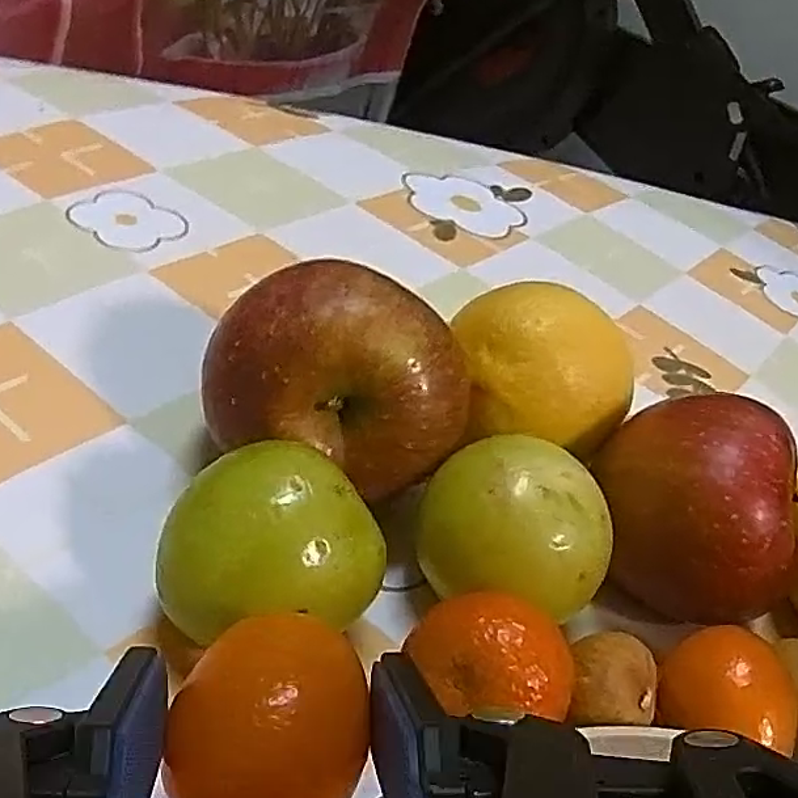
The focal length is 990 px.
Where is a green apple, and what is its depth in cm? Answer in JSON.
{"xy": [270, 528], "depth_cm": 19.7}
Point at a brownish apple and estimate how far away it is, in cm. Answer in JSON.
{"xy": [329, 357], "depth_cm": 22.4}
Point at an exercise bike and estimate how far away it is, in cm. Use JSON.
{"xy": [518, 60], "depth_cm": 129.6}
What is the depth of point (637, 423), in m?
0.243
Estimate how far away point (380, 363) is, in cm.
22.6
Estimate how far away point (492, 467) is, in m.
0.221
